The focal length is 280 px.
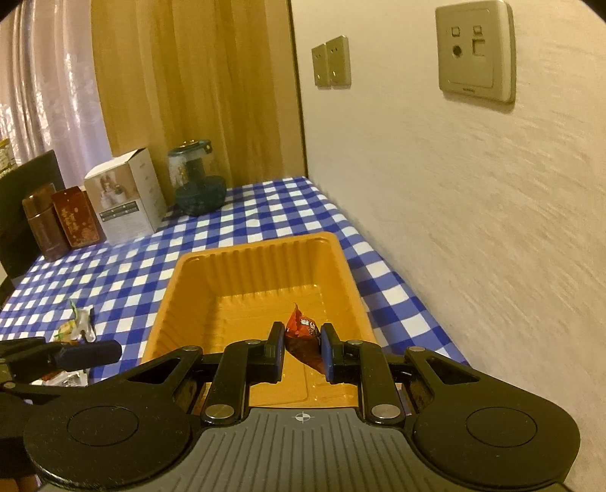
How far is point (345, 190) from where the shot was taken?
0.523 meters

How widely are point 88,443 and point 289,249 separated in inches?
13.31

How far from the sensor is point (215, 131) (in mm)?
633

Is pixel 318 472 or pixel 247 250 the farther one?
pixel 247 250

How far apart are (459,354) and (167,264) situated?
47.7 cm

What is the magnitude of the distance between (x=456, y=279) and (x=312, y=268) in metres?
0.187

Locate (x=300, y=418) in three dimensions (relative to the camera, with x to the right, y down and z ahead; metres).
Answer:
(0.000, 0.034, 0.056)

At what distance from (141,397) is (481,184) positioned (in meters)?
0.259

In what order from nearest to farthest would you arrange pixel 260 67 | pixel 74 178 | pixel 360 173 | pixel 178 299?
pixel 178 299 < pixel 360 173 < pixel 260 67 < pixel 74 178

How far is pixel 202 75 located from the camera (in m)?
0.544

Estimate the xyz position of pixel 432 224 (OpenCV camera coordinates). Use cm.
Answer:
(14.5, -4.2, 28.7)

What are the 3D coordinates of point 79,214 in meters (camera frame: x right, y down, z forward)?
(-0.550, -0.119, 0.541)

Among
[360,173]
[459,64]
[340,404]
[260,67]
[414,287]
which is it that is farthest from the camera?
[260,67]

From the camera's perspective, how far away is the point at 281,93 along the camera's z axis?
622 millimetres

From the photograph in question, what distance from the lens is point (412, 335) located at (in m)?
0.296

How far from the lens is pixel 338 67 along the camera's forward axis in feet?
1.253

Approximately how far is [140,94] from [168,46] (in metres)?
0.139

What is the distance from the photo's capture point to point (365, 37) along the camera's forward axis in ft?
0.931

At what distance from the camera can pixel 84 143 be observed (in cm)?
114.5

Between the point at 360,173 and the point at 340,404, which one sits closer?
the point at 340,404

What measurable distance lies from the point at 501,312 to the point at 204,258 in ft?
1.147

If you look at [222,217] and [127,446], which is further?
[222,217]

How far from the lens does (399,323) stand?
1.032 ft
